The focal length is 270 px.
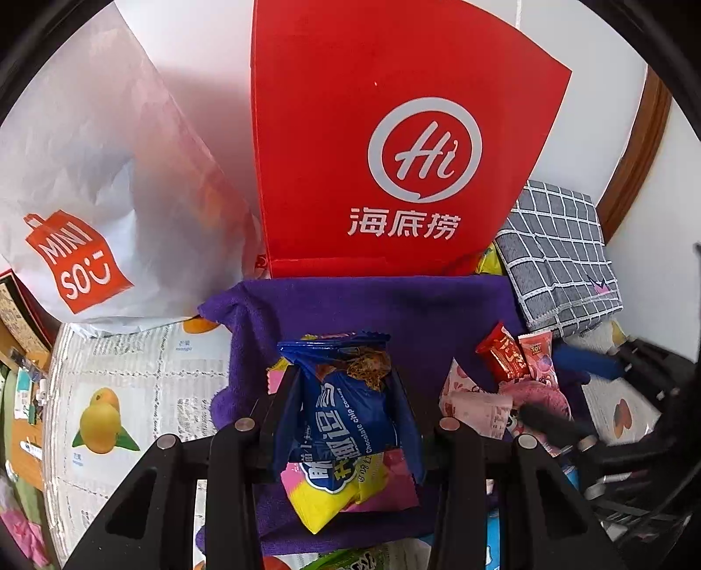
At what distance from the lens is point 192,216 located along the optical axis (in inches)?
6.29

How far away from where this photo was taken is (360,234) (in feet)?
0.697

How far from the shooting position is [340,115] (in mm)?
127

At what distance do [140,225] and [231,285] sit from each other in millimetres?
112

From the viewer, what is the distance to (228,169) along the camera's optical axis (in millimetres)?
251

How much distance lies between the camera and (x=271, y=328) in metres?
0.218

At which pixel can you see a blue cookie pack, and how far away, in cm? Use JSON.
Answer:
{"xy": [350, 408], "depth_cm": 10.2}

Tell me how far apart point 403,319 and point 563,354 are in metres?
0.188

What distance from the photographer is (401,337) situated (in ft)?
0.802

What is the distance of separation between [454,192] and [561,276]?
0.209 m

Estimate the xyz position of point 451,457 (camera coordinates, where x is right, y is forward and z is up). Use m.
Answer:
(0.030, 0.063, -0.042)

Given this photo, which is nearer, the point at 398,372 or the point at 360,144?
the point at 398,372

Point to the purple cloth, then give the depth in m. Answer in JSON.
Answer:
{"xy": [350, 302], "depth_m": 0.243}

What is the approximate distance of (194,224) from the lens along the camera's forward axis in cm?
16.4

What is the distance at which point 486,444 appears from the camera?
0.069m

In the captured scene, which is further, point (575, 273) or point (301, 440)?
point (575, 273)

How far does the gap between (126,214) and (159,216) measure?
23 mm

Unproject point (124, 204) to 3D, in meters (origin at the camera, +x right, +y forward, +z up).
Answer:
(-0.126, 0.106, 0.057)

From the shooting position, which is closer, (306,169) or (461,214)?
(306,169)
